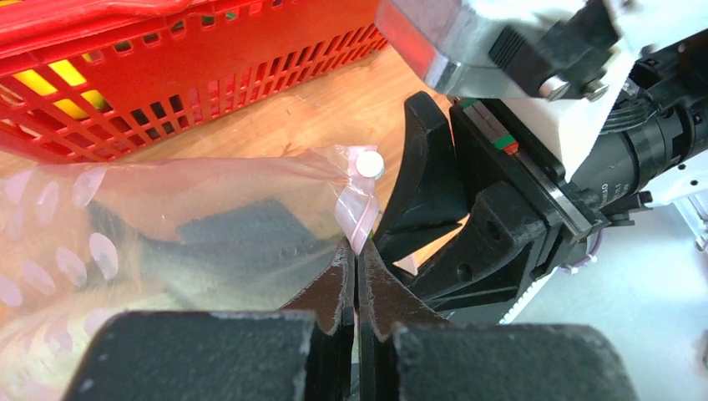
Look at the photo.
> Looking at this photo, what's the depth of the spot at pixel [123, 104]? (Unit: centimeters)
Roughly 25.0cm.
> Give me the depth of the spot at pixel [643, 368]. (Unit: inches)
Roughly 20.7in.
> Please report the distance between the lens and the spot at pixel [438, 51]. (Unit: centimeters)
Roughly 8.7cm.
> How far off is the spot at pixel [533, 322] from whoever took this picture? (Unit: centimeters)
Roughly 47.9cm.
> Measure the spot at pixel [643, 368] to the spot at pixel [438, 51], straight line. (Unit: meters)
Roughly 0.655m.
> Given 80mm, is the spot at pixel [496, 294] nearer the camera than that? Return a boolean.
False
